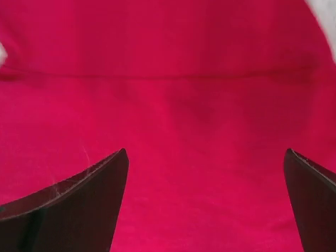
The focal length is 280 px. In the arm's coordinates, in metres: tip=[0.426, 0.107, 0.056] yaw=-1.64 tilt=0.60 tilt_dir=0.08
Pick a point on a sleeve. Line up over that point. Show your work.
Sleeve: pixel (181, 12)
Spot straight below the gripper: (212, 131)
Error right in the picture ≈ -0.018 m
Error up in the picture ≈ 0.078 m
Picture right, in the arm's axes = (cos(yaw), sin(yaw)) = (cos(-1.64), sin(-1.64)) = (-0.069, -0.998)
Picture up, in the arm's axes = (-sin(yaw), cos(yaw)) = (0.998, -0.069)
Move = error right × picture right + error up × picture up = -0.018 × (-0.069, -0.998) + 0.078 × (0.998, -0.069) = (0.079, 0.013) m
New position = tip + move = (0.426, 0.107) + (0.079, 0.013) = (0.505, 0.120) m
Distance to move = √(0.079² + 0.013²) = 0.080 m
Lined up before moving (within 0.02 m)? 0.080 ≥ 0.02, so no
